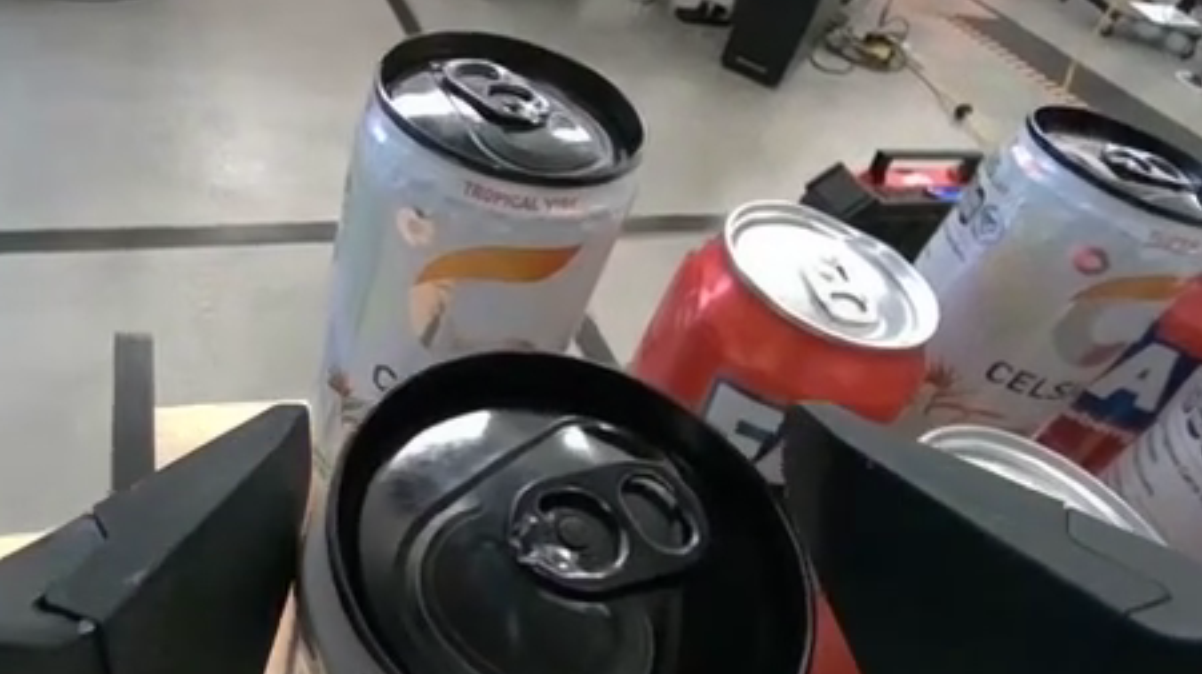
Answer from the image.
What's the real length of the silver canned beverage at x=1096, y=217, longest dimension? Tell me briefly. Best guess, 9.5 centimetres.
What depth does the camera see the silver canned beverage at x=1096, y=217 at? Tell me briefly. 20.8 centimetres or so.
Distance of the red can at x=795, y=318 from the lens? Tell me briefly. Approximately 19.4 centimetres.
Width across the silver canned beverage at x=1096, y=217, please. Tell me briefly. I'd estimate 5.6 centimetres.
The silver canned beverage at x=1096, y=217 and the red can at x=795, y=318: distance? Tell me briefly. Roughly 8.4 centimetres.
